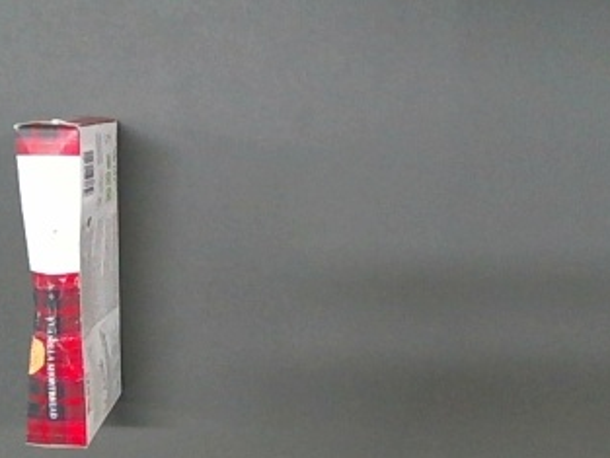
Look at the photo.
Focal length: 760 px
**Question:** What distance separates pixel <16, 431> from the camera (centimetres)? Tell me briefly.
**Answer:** About 56.8 centimeters from the camera.

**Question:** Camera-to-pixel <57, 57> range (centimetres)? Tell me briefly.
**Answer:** Roughly 52.6 centimeters from the viewpoint.

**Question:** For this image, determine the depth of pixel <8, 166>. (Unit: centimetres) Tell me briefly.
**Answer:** Roughly 53.7 centimeters from the viewpoint.

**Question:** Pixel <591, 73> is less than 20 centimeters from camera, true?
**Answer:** No.

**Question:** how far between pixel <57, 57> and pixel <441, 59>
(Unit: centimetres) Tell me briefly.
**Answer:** roughly 26.7 centimeters

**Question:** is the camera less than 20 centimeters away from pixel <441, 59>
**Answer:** No.

